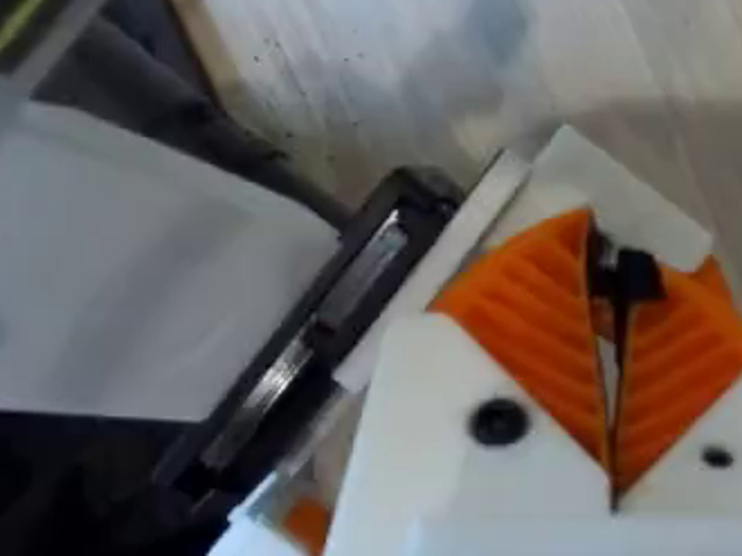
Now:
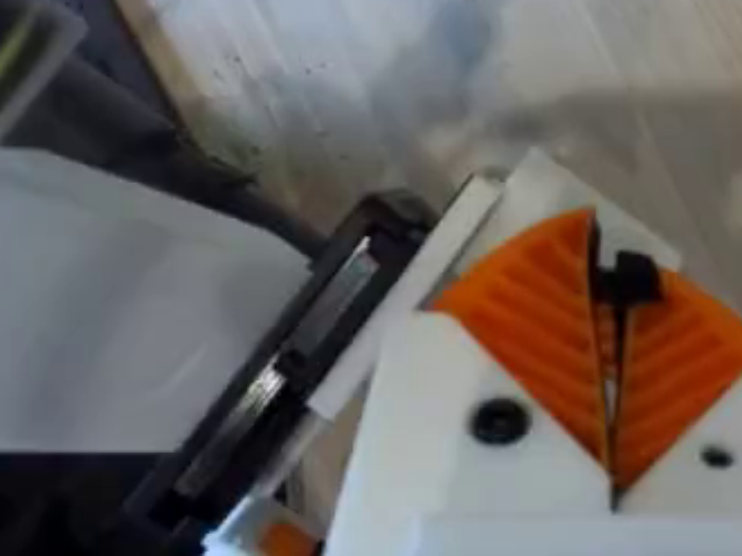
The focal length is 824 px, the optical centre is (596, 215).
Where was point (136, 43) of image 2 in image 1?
[179, 24]
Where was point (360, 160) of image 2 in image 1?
[391, 151]
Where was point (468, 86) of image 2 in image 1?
[502, 83]
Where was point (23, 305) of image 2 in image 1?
[47, 270]
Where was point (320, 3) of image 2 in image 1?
out of view
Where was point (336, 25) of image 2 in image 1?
[375, 16]
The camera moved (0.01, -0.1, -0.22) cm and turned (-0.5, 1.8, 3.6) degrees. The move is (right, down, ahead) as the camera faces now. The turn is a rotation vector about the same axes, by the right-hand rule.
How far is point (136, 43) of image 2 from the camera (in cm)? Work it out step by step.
Same point in image 1: (179, 24)
Lens distortion: small
Without the rotation = (179, 24) rotated by (0.5, -1.8, -3.6) degrees = (133, 41)
Parallax in x = 133 - 136 = -3 px, too small to triangulate
Estimated depth ≈ 38.7 cm
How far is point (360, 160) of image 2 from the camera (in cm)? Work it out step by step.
Same point in image 1: (391, 151)
Lens distortion: small
Without the rotation = (391, 151) rotated by (0.5, -1.8, -3.6) degrees = (359, 157)
Parallax in y = 157 - 160 = -3 px, too small to triangulate
Estimated depth ≈ 39.2 cm
